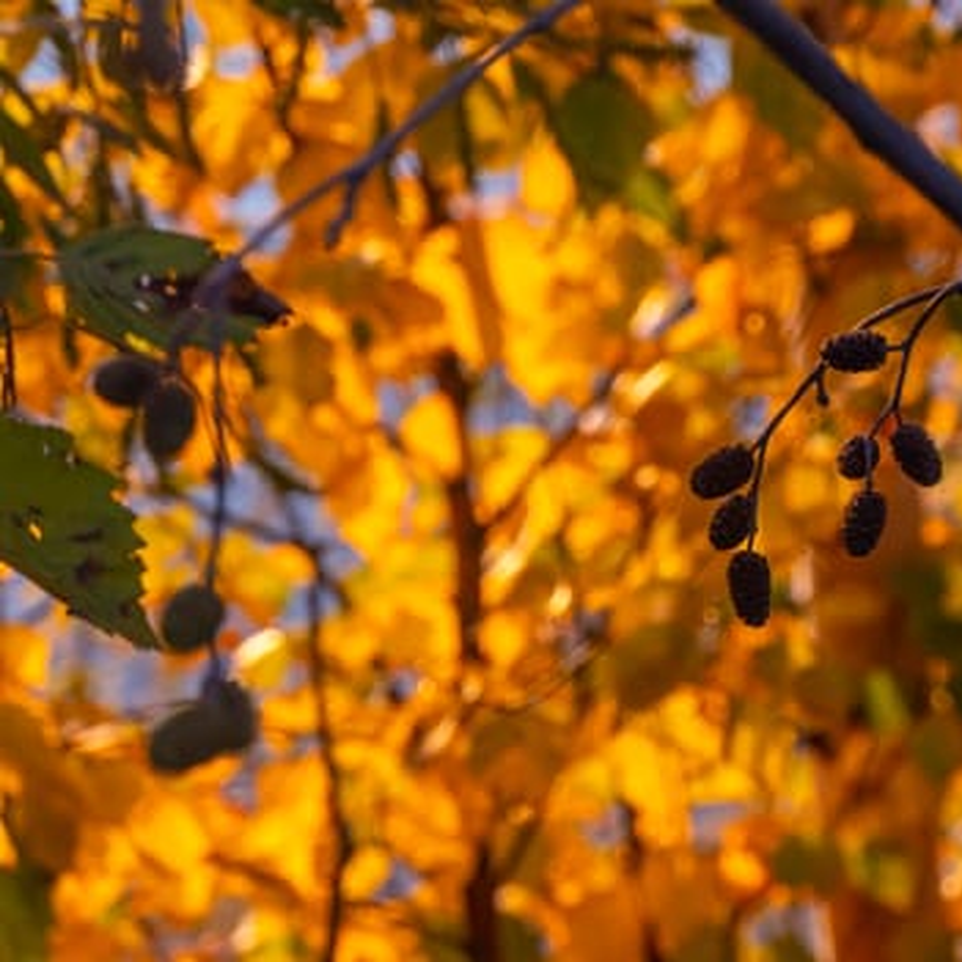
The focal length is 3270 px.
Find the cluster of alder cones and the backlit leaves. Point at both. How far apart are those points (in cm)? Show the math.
Cluster of alder cones: pixel (847, 463), depth: about 59.6 cm
Backlit leaves: pixel (144, 287), depth: about 69.1 cm
Difference in the image plane: about 15.0 cm
Depth difference = 69.1 - 59.6 = 9.5 cm
Straight-line distance = sqrt(difference in the image plane^2 + depth difference^2) = sqrt(15.0^2 + 9.5^2) = 17.8 cm
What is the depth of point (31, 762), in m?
0.91
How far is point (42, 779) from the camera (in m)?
0.91
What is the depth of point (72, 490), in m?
0.65
